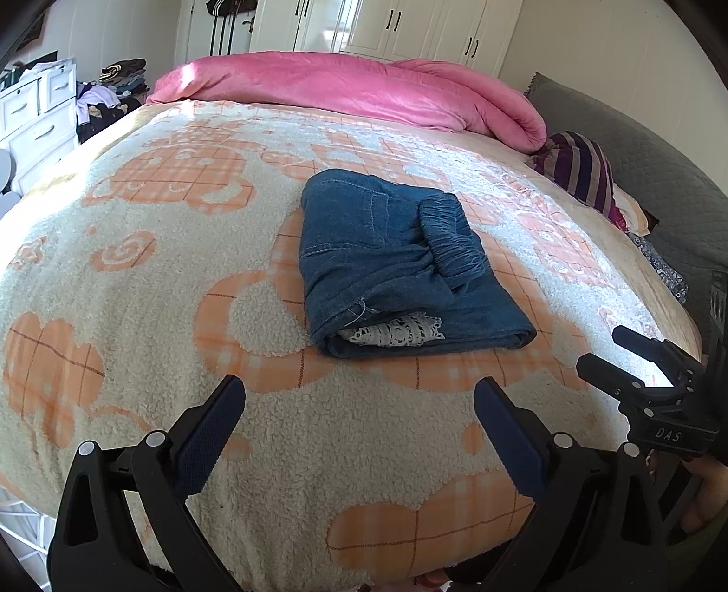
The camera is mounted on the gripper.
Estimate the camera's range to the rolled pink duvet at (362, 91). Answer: 0.670 metres
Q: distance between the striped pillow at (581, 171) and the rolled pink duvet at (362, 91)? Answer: 0.889 metres
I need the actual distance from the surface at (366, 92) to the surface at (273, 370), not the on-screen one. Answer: 0.818 metres
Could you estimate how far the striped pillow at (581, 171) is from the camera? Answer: 0.814 metres
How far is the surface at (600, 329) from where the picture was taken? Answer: 0.272 metres
